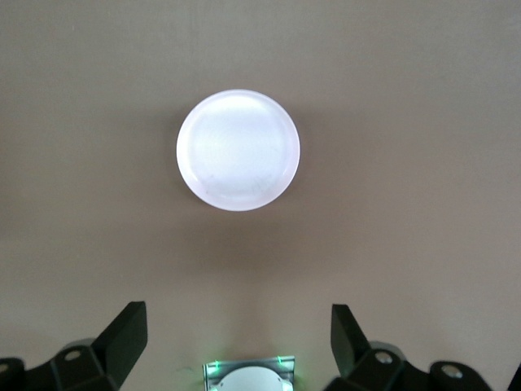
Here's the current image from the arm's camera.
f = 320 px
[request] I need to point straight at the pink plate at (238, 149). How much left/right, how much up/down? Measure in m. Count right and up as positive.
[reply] -0.023, 0.095
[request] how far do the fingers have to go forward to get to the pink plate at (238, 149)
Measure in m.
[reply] 0.339
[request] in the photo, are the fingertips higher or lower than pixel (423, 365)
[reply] higher
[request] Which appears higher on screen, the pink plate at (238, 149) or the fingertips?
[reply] the pink plate at (238, 149)
